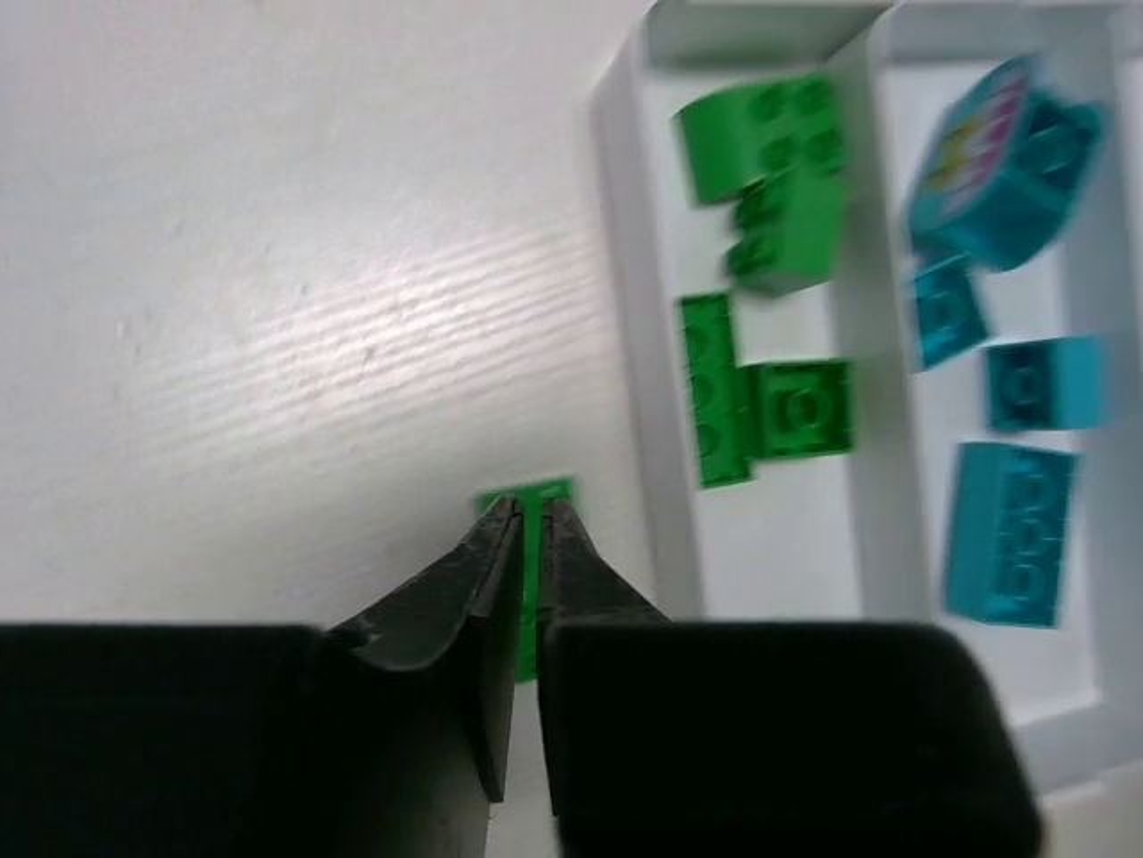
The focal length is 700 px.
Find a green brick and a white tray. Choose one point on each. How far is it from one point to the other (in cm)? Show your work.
Green brick: pixel (799, 401), depth ≈ 23.2 cm
White tray: pixel (834, 535), depth ≈ 25.5 cm
Difference in the image plane ≈ 5.2 cm
Depth difference = 25.5 − 23.2 = 2.3 cm
Distance = √(difference in the image plane² + depth difference²) = √(5.2² + 2.3²) = 5.7 cm
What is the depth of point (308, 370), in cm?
21.7
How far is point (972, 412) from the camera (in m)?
0.265
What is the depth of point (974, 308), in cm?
23.9
